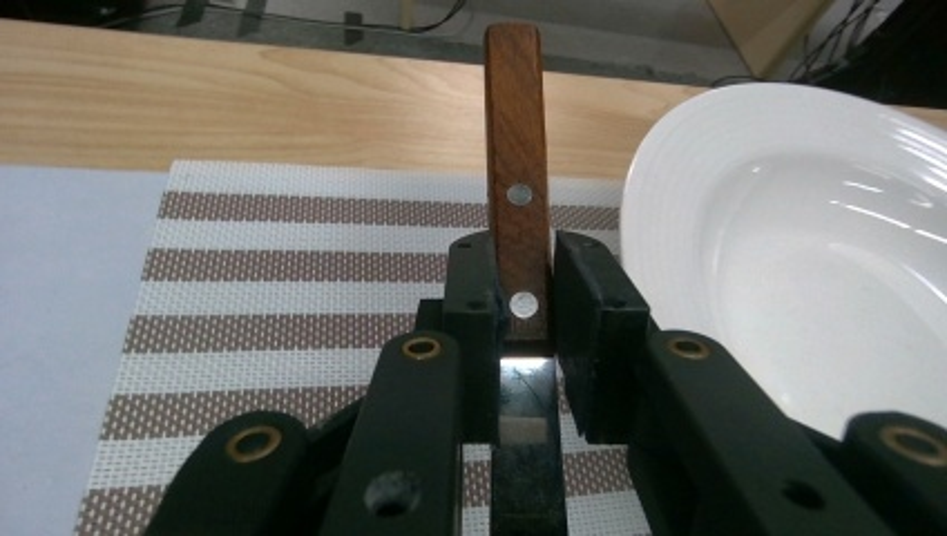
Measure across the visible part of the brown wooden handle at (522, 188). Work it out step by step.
True size ≈ 1.2 cm
Opposite edges: (491, 190), (546, 188)
Apparent size = √((546 − 491)² + (190 − 188)²) = 55 px
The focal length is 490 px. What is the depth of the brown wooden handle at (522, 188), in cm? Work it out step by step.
Depth = focal length × true size ÷ apparent size = 490 × 1.2 ÷ 55 = 10.7 cm
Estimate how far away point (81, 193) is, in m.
0.153
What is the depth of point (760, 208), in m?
0.187
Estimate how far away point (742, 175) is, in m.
0.179
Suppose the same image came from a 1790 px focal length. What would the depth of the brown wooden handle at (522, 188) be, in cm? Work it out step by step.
Depth = focal length × true size ÷ apparent size = 1790 × 1.2 ÷ 55 = 39.1 cm
